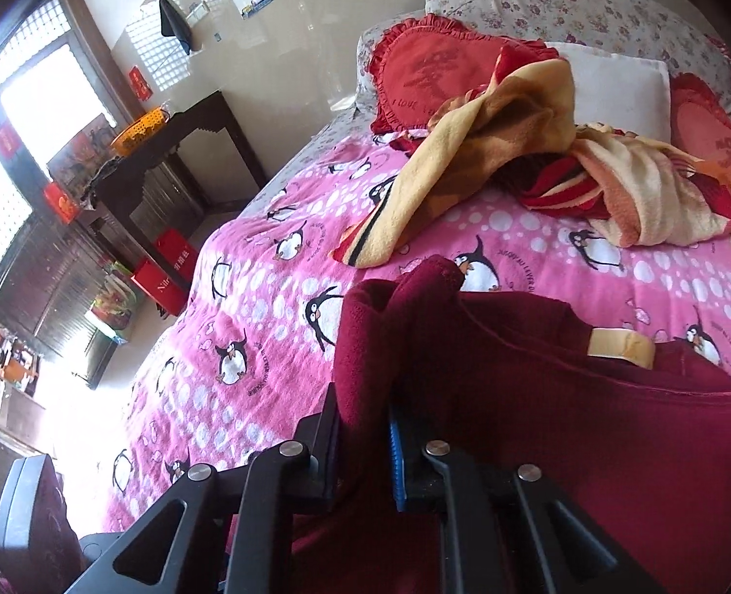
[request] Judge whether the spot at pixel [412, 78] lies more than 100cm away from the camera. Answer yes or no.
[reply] no
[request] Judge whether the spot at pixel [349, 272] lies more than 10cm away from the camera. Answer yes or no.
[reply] yes
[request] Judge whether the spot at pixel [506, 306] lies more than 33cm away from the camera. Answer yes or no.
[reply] no
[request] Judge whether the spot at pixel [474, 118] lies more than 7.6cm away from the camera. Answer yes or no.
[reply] yes
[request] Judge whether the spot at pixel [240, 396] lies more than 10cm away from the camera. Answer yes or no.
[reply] yes
